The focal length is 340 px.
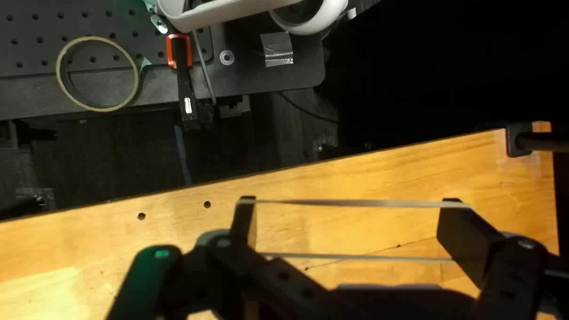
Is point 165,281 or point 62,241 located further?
point 62,241

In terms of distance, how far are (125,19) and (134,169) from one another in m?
0.945

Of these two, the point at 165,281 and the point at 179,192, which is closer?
the point at 165,281

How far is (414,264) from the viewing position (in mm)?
519

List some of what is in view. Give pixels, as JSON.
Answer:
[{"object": "elastic", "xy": [357, 204]}]

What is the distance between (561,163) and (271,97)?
3.236 ft

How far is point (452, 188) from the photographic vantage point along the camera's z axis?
523 mm

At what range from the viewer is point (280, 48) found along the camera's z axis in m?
0.444

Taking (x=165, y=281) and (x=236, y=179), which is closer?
(x=165, y=281)

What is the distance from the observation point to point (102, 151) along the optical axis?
1.230 meters

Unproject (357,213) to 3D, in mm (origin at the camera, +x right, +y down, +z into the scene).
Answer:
(105, 76, 491)

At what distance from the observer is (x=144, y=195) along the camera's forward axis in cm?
43.1

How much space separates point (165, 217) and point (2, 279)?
189mm

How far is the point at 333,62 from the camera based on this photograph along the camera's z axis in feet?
3.987

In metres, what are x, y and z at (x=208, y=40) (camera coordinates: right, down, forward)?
(-0.096, -0.150, 0.432)

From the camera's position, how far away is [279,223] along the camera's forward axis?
466 mm

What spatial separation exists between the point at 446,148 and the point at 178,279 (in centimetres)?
49.8

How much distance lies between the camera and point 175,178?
129.5 centimetres
